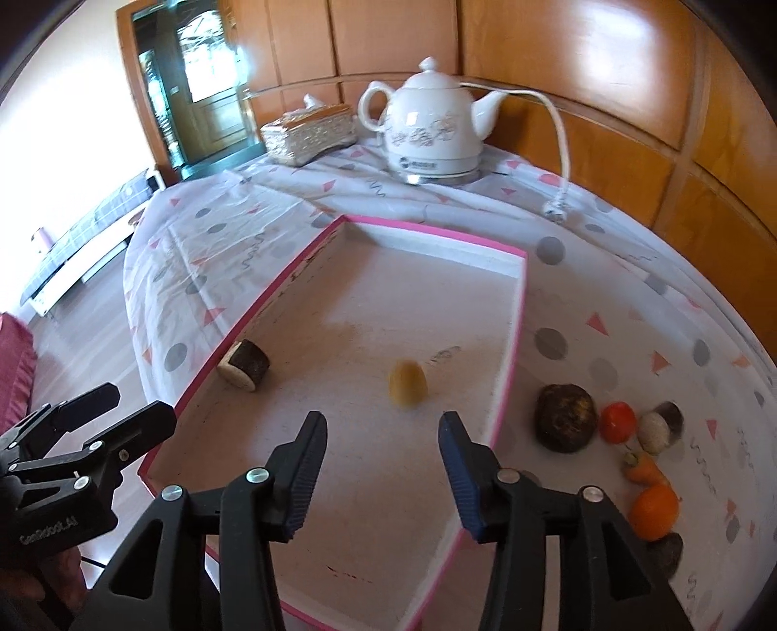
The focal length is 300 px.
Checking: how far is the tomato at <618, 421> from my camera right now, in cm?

14.9 cm

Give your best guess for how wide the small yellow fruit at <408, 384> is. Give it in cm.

2.3 cm

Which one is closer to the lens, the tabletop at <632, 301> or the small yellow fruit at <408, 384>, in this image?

the small yellow fruit

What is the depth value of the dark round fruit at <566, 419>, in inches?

6.0 in

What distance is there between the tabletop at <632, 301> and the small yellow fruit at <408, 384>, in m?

0.255 m

